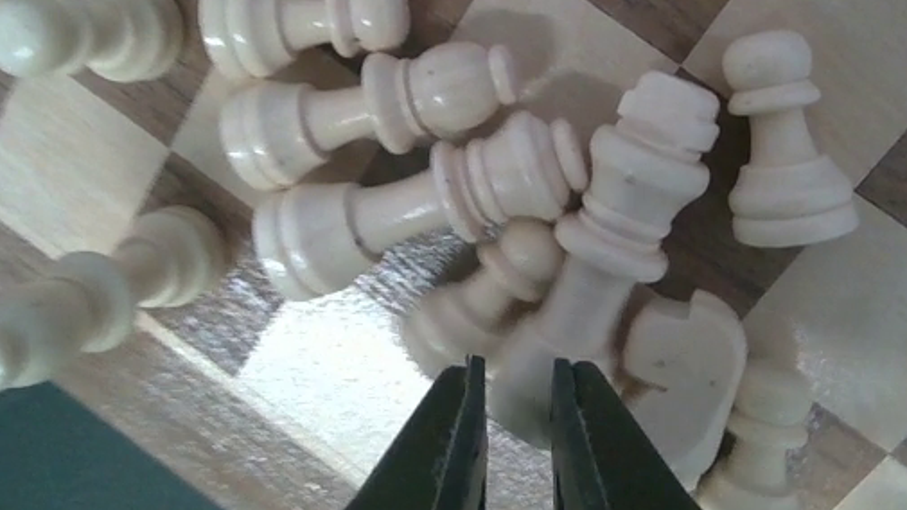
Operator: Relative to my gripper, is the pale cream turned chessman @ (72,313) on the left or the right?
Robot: left
